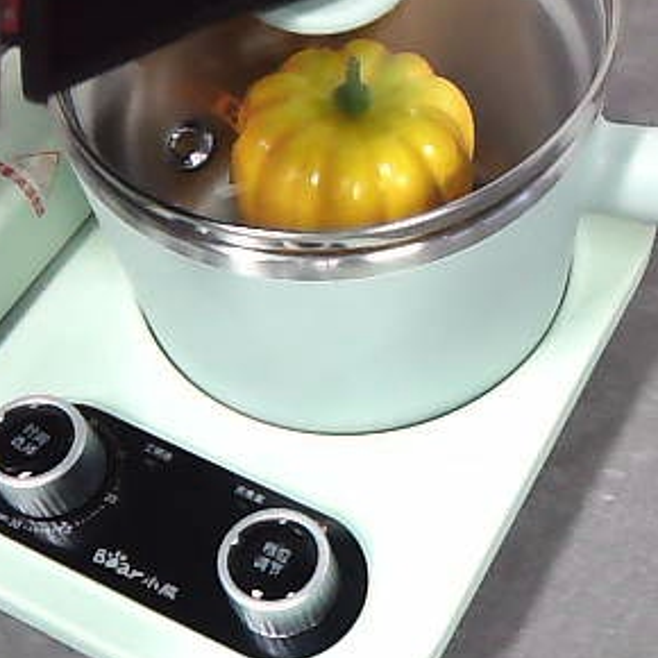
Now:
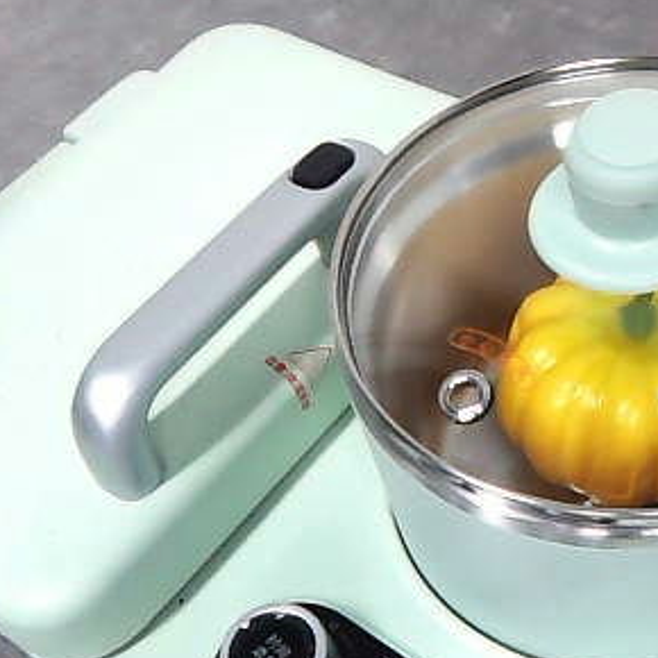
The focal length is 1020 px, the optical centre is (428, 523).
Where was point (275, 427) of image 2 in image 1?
[11, 232]
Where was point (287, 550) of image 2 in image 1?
[39, 357]
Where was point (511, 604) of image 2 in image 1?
[259, 367]
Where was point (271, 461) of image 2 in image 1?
[11, 269]
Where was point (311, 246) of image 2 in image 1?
hidden
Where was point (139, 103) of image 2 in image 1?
out of view
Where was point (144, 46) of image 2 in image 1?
out of view
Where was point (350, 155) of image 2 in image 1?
out of view
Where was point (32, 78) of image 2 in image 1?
out of view
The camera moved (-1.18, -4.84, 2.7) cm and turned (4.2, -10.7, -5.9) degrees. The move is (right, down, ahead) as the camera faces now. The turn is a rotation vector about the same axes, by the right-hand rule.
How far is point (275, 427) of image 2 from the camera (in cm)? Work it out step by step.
Same point in image 1: (11, 232)
Lens distortion: small
With the camera's turn undone = (11, 232) rotated by (-4.2, 10.7, 5.9) degrees = (251, 296)
Disparity in y = 296 − 427 = -131 px
Pixels from centre = 296 − 523 = -227 px
Depth = (focal length × move down − pixels from centre × move ahead) / disparity = (1020 × (-4.84) − (-227) × 2.7) / (-131) = (-4936.8 − (-612.9)) / (-131) = -4323.9 / (-131) = 33.0 cm
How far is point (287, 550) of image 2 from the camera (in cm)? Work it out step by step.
Same point in image 1: (39, 357)
Lens distortion: small
With the camera's turn undone = (39, 357) rotated by (-4.2, 10.7, 5.9) degrees = (261, 412)
Disparity in y = 412 − 550 = -138 px
Pixels from centre = 412 − 523 = -111 px
Depth = (focal length × move down − pixels from centre × move ahead) / disparity = (1020 × (-4.84) − (-111) × 2.7) / (-138) = (-4936.8 − (-299.7)) / (-138) = -4637.1 / (-138) = 33.6 cm
